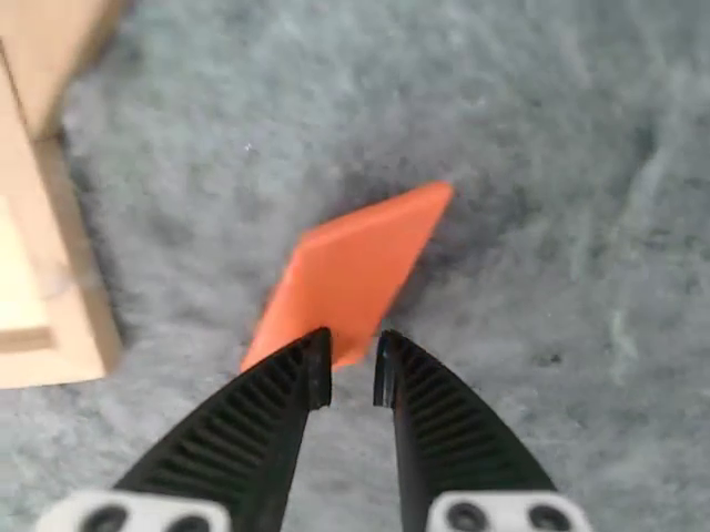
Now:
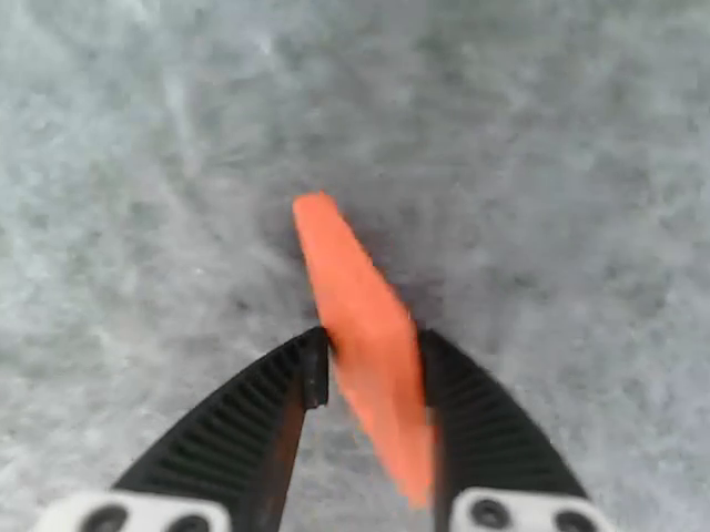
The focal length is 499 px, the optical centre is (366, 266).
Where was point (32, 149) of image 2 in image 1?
[483, 148]
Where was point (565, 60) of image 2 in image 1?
out of view
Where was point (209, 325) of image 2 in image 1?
[518, 361]
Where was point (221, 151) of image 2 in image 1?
[647, 225]
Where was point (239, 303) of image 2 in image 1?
[559, 353]
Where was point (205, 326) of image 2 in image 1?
[515, 361]
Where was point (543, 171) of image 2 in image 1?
out of view
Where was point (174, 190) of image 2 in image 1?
[582, 238]
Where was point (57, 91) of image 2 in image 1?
[547, 112]
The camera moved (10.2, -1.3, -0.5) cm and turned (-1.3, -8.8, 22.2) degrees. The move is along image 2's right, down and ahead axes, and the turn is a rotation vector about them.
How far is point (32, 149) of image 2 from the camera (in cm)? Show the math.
In image 1: (483, 148)
Lens distortion: small
With the camera's turn undone = (483, 148) rotated by (1.3, 8.8, -22.2) degrees = (507, 79)
Disparity in x = 507 - 32 = 475 px
Pixels from centre = 507 - 366 = 141 px
Depth = (focal length × move right - pixels from centre × move ahead) / disparity = (499 × 10.2 - 141 × (-0.5)) / 475 = (5089.8 - (-70.5)) / 475 = 5160.3 / 475 = 10.9 cm
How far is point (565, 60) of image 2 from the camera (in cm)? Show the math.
In image 1: out of view, so can't triangulate
Depth ≈ 9.9 cm
